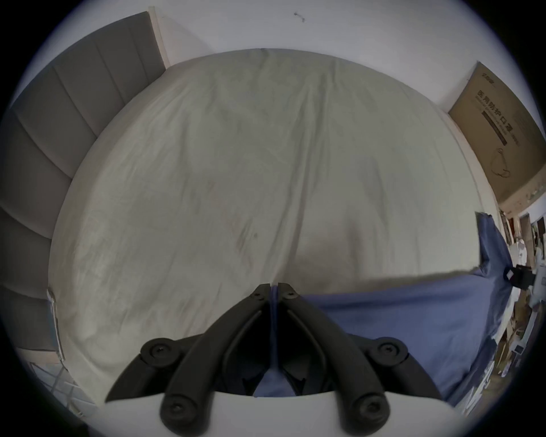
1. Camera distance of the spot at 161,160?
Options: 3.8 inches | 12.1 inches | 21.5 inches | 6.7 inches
6.7 inches
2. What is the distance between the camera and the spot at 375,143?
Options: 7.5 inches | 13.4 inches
7.5 inches
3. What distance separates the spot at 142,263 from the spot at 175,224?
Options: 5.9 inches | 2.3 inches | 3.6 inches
2.3 inches
